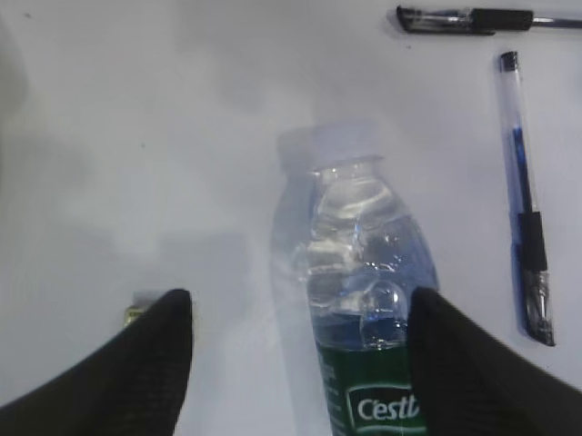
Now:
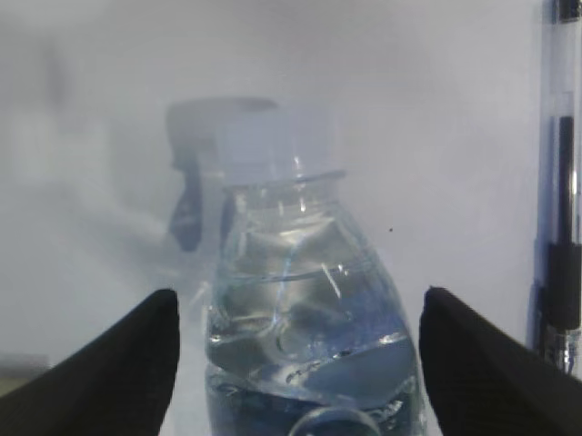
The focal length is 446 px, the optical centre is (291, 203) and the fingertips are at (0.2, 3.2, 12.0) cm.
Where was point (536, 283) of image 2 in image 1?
[514, 242]
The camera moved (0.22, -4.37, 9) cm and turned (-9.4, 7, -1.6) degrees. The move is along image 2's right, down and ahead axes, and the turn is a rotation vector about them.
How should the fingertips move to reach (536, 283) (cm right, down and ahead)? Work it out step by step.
Same point in image 1: (514, 242)
Lens distortion: small
With the camera's turn undone = (514, 242) rotated by (9.4, -7, 1.6) degrees = (449, 174)
Shift in y = 174 − 283 = -109 px
Pixels from centre = 174 − 203 = -29 px
Depth = (focal length × move down − pixels from centre × move ahead) ÷ shift = (446 × (-4.37) − (-29) × 9) ÷ (-109) = (-1949.02 − (-261)) ÷ (-109) = -1688.02 ÷ (-109) = 15.5 cm
Right of the camera = (x − centre x) × depth ÷ focal length = (536 − 291) × 15.5 ÷ 446 = 8.5 cm
Down from the camera = (y − centre y) × depth ÷ focal length = (283 − 203) × 15.5 ÷ 446 = 2.8 cm
Offset = (right, down, depth) − fingertips = (8.5, 2.8, 15.5) − (0.2, 3.2, 12.0) = (8.3, -0.4, 3.5) cm
Would the fingertips close on that exact spot? no
